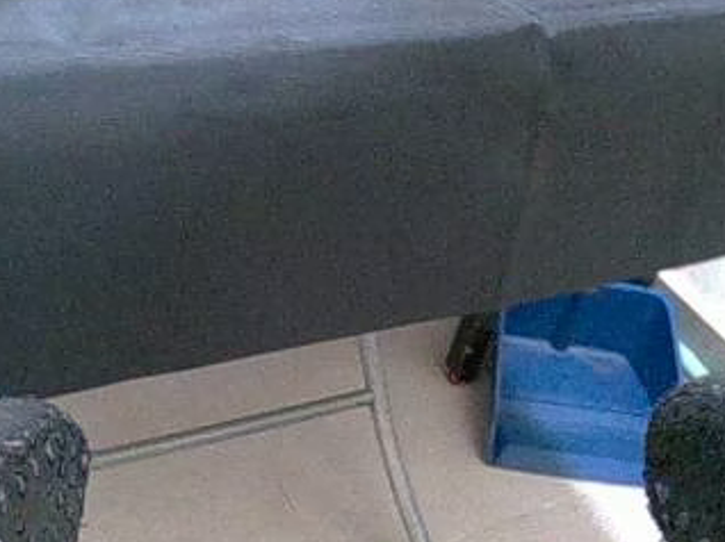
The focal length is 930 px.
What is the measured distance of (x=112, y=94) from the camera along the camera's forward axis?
0.775ft

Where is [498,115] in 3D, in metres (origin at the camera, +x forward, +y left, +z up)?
(0.285, -0.041, 0.046)

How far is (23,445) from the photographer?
80 millimetres

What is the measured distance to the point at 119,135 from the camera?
23.7 centimetres

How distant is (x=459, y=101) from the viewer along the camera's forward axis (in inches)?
10.92

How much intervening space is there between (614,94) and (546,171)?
3.2cm

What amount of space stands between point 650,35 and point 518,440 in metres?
0.92

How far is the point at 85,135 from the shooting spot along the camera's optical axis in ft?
0.77

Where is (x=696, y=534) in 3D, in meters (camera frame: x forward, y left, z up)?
(0.091, -0.033, -0.026)

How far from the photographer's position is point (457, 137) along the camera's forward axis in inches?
11.13

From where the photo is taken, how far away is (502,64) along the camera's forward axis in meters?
0.28

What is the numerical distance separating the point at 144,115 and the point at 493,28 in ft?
0.35

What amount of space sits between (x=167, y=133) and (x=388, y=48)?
0.222ft

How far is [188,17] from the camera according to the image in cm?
25.9

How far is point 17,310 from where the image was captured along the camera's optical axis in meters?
0.24

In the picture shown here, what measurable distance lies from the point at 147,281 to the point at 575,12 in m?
0.16

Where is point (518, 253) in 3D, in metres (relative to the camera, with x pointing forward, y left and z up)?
(0.316, -0.053, 0.005)

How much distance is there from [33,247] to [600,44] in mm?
180
